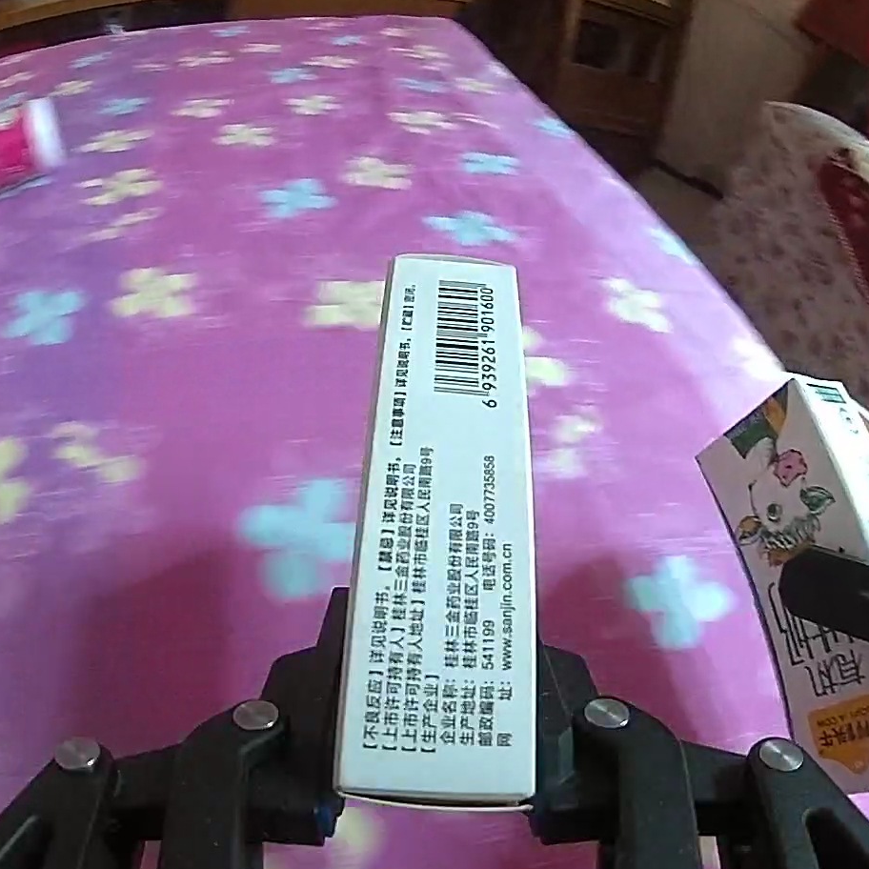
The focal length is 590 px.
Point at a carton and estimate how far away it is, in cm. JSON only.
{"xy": [440, 658], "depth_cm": 7.7}
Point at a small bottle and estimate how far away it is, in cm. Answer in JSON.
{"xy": [11, 147], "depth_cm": 23.5}
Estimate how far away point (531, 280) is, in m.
0.280
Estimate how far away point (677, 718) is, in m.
0.164
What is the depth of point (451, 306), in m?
0.111
